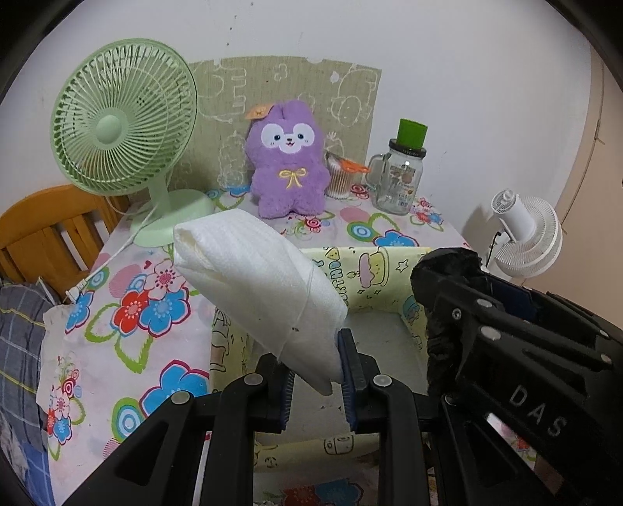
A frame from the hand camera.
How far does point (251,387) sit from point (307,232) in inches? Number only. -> 13.0
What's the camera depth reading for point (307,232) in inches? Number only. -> 15.2
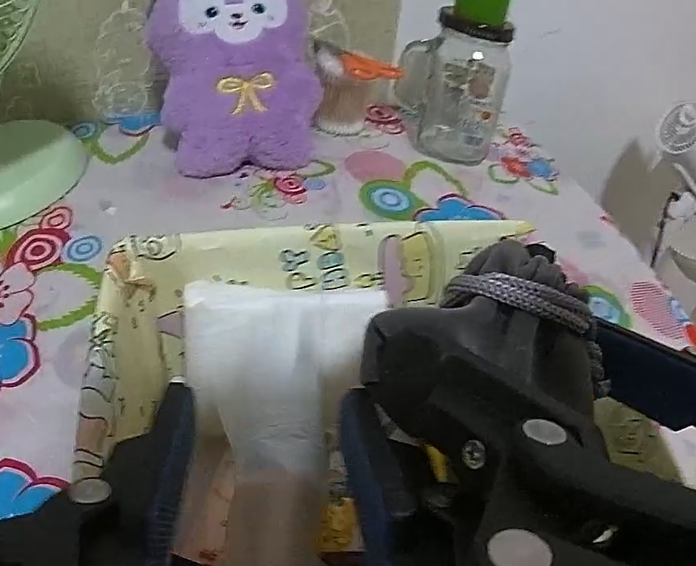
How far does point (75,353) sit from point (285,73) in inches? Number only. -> 10.8
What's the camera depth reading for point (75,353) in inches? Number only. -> 10.2
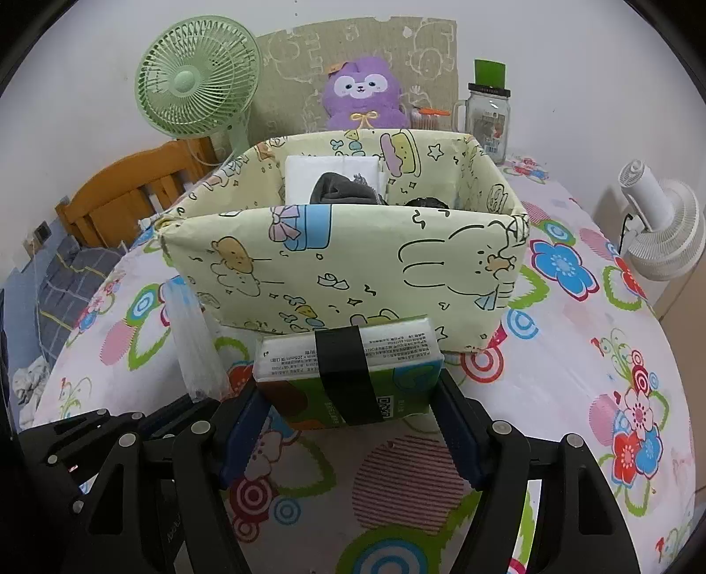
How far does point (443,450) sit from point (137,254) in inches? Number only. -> 17.6
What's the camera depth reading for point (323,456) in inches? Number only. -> 5.2
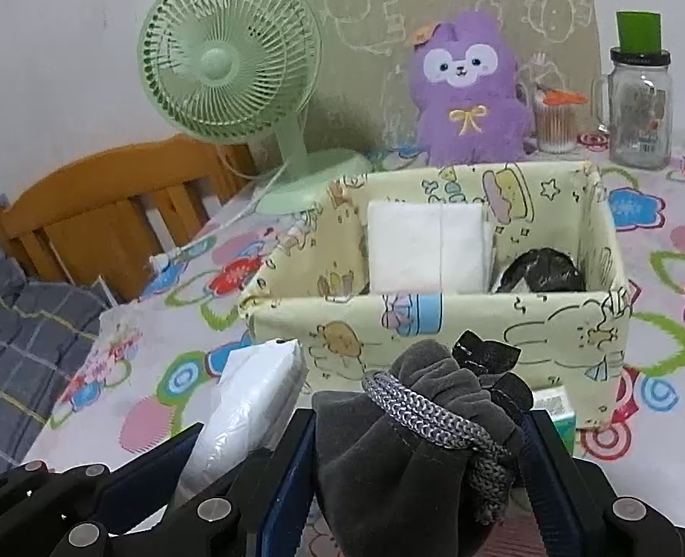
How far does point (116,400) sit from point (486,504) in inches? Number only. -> 14.9
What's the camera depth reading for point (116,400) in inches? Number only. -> 14.7
